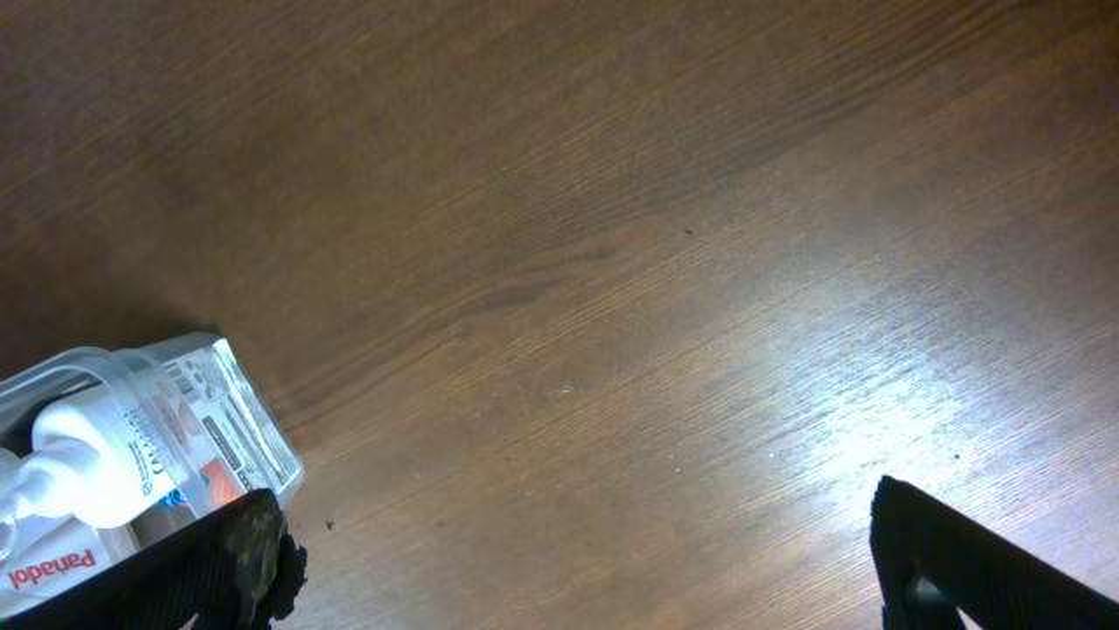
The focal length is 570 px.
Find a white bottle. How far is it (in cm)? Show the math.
Position in the image: (91, 475)
Edges: (86, 522), (89, 389)
Size in the image = sqrt((89 - 86)^2 + (522 - 389)^2) = 133 px
True size: about 6.1 cm
Depth = focal length * true size / size in the image = 570 * 6.1 / 133 = 26.1 cm
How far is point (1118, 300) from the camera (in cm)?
33.5
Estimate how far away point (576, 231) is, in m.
0.328
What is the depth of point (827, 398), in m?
0.346
